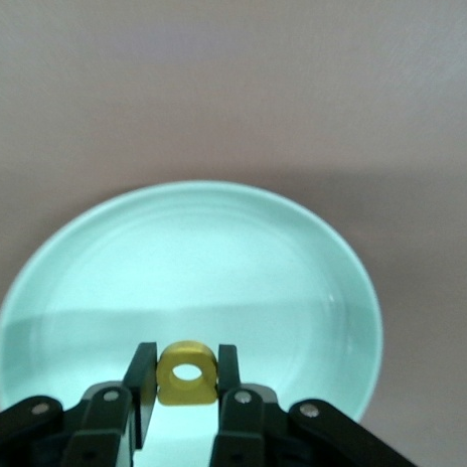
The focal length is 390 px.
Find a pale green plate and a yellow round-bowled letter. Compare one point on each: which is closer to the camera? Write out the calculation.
Pale green plate: at (193, 257), depth ≈ 20.6 cm
Yellow round-bowled letter: at (187, 385), depth ≈ 15.2 cm
Depths: 15.2 < 20.6
Closer to the camera: yellow round-bowled letter
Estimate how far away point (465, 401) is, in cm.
26.4
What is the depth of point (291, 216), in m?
0.19
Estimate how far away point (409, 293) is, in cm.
23.5
